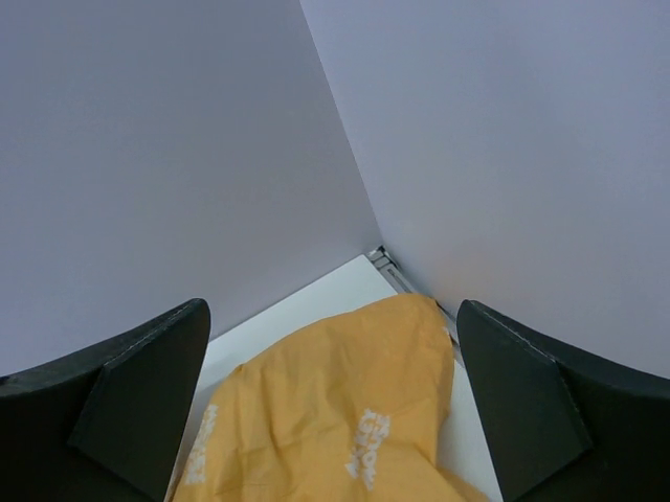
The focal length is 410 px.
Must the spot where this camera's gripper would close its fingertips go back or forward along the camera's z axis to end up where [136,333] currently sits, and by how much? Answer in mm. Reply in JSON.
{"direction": "back", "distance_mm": 41}

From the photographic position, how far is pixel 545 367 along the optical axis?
0.272ft

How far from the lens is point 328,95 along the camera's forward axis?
2.263ft

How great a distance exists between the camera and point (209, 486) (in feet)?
1.912

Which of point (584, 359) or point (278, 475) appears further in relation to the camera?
point (278, 475)

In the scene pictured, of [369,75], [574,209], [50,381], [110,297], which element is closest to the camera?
[50,381]

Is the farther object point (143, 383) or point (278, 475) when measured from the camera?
point (278, 475)

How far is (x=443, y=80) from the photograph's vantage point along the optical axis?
0.402m

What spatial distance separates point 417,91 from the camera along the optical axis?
0.456 metres

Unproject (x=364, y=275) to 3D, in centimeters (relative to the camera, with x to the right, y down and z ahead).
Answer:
(8.7, 4.8, 89.9)

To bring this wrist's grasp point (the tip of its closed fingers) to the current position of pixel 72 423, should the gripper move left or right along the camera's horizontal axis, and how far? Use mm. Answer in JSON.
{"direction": "left", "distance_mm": 43}

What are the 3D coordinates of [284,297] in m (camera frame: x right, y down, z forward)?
(-0.092, 0.099, 0.926)

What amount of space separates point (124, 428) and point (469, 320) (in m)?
0.101

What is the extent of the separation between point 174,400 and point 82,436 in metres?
0.042

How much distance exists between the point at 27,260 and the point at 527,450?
773mm

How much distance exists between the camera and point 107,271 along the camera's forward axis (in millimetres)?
724

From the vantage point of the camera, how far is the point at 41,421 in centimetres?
6.7

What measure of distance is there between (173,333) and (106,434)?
0.036m

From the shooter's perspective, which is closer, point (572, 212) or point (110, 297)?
point (572, 212)

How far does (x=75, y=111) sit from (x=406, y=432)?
65.2 centimetres

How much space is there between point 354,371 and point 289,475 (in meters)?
0.186

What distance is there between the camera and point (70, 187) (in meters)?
0.620

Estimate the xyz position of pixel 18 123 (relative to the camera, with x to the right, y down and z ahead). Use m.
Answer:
(-0.412, -0.176, 0.549)

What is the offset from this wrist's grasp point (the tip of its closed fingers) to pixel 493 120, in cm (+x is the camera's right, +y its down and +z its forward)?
(15.7, -14.1, 22.0)

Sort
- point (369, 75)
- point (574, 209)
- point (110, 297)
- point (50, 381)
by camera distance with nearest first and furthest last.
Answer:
point (50, 381) → point (574, 209) → point (369, 75) → point (110, 297)

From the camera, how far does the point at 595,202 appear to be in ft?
1.033

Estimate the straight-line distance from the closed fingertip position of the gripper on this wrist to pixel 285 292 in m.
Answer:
0.780
